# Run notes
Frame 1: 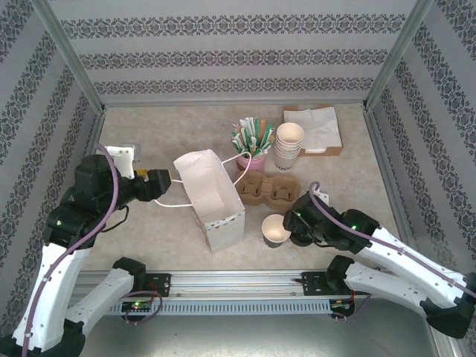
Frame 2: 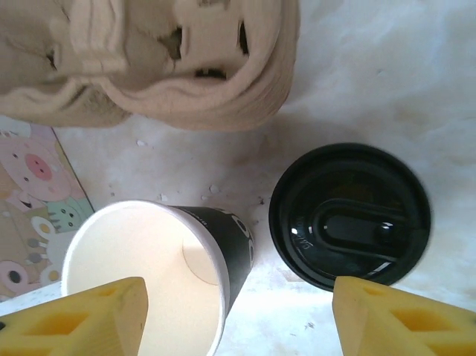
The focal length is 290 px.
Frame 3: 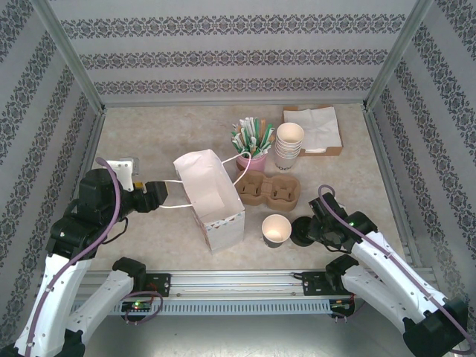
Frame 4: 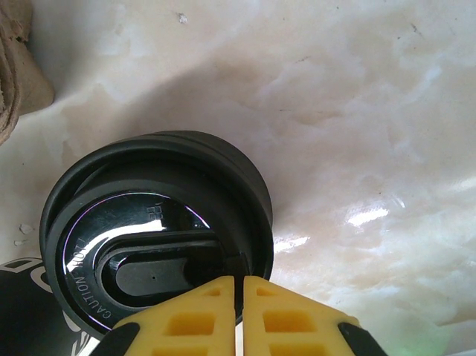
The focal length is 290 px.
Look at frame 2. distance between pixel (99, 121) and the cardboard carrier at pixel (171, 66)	6.5cm
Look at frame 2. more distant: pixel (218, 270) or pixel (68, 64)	pixel (68, 64)
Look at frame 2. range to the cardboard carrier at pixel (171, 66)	18.9cm
